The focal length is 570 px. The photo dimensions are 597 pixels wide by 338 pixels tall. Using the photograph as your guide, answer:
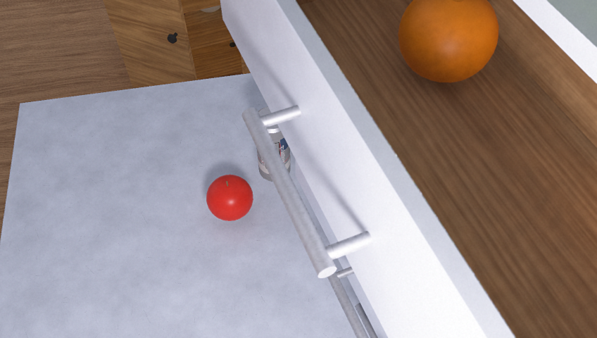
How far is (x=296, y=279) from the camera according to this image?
2.759 feet

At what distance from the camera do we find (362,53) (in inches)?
19.09

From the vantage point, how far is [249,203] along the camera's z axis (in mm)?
872

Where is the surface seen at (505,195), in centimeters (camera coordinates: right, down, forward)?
(14.5, 1.9, 40.0)

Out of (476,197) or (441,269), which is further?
(476,197)

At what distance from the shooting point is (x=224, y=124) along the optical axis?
1.017 m

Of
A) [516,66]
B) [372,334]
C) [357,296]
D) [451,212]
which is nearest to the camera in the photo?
[451,212]

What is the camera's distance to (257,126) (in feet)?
1.159

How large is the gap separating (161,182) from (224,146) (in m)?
0.125

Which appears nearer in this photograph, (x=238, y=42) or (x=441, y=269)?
(x=441, y=269)

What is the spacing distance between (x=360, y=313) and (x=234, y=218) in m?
0.252

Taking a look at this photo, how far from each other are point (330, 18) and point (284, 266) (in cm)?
44.6

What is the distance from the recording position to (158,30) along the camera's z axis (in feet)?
5.294

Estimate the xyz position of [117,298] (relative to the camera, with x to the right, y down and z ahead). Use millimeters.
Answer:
(-262, 187, 825)

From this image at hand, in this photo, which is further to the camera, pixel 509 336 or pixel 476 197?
pixel 476 197

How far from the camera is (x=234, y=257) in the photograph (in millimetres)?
863

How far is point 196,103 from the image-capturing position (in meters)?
1.047

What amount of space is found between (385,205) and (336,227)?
10.2cm

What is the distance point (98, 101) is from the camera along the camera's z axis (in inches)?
41.43

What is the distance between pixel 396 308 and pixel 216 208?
1.890 ft

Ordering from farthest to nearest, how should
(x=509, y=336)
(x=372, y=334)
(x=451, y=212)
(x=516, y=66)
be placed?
(x=372, y=334)
(x=516, y=66)
(x=451, y=212)
(x=509, y=336)

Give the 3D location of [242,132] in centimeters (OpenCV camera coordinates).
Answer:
(-9.9, -6.4, 100.6)

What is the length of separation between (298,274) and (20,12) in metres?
1.922
